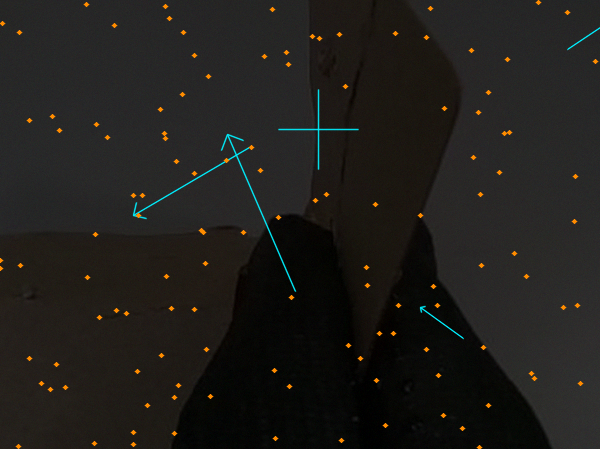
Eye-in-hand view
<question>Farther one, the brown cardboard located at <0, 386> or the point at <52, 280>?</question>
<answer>the point at <52, 280></answer>
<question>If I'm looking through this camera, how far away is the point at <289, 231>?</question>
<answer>~8.5 cm</answer>
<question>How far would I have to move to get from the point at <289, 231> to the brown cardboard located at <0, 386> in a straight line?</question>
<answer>~6.4 cm</answer>
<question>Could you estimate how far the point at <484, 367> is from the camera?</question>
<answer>~6.3 cm</answer>
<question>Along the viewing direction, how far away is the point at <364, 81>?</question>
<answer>~7.1 cm</answer>
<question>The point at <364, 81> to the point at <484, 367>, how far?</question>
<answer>~3.1 cm</answer>
